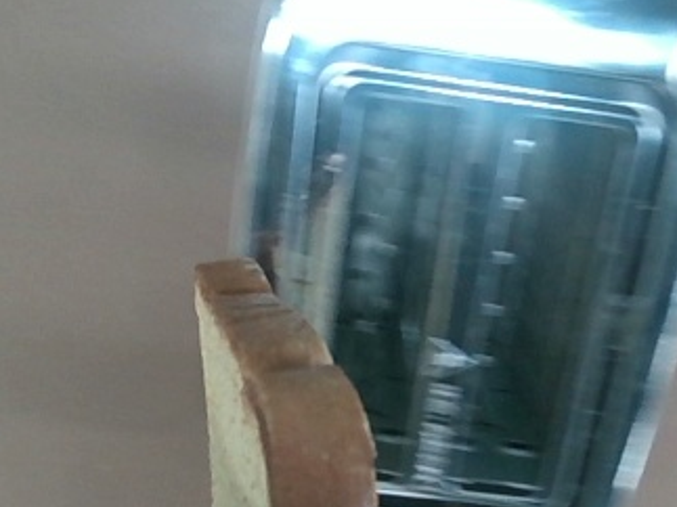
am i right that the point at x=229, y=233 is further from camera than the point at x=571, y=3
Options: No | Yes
Yes

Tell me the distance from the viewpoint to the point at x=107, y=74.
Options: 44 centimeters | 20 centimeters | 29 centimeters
44 centimeters

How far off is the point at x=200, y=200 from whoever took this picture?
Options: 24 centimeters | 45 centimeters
45 centimeters

